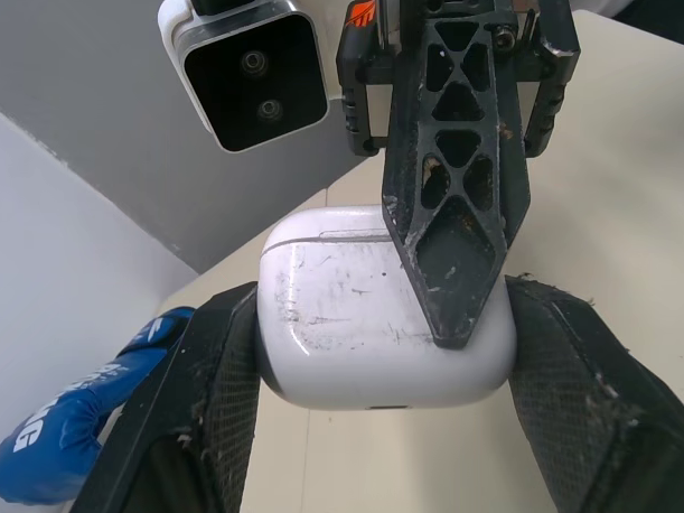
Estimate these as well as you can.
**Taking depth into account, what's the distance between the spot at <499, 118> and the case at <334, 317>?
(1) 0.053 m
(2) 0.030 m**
1

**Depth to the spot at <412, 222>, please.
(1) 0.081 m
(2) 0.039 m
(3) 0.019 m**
1

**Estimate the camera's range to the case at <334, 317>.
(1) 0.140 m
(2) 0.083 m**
2

